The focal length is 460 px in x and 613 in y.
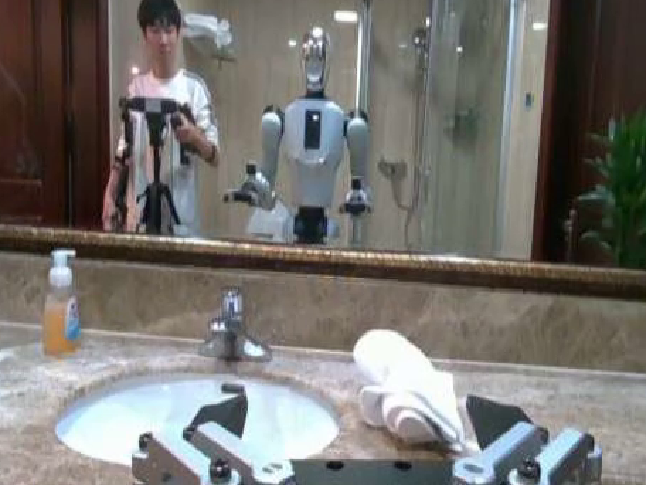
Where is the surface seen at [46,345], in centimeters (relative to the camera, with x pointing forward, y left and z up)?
(91.4, 54.2, -15.1)

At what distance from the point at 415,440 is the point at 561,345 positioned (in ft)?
1.53

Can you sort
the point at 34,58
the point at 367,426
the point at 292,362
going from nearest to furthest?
the point at 367,426 < the point at 292,362 < the point at 34,58

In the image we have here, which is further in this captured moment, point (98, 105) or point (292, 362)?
point (98, 105)

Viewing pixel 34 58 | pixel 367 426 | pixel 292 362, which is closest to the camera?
pixel 367 426

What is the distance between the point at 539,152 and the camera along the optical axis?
211.8cm

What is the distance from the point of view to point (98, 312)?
103.4 centimetres

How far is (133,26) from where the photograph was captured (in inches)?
92.62

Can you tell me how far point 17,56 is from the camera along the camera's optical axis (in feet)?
7.48

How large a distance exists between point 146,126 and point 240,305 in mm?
1371

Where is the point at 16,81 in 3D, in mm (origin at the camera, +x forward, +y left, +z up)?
(2290, 1491, 590)

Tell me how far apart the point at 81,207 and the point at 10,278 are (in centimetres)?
142.6

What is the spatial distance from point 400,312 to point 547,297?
12.19 inches

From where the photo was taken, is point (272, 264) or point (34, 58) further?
point (34, 58)

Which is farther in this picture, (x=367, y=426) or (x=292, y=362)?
(x=292, y=362)

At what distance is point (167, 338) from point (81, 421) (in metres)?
0.28

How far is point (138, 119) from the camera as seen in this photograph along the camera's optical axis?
2081 millimetres

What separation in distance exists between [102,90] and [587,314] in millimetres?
2237

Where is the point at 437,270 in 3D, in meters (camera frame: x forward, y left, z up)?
(0.957, -0.246, -0.042)

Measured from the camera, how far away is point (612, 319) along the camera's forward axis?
0.93 metres

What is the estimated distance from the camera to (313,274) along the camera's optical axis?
992mm

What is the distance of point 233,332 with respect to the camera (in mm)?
918

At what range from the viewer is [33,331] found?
3.349 ft
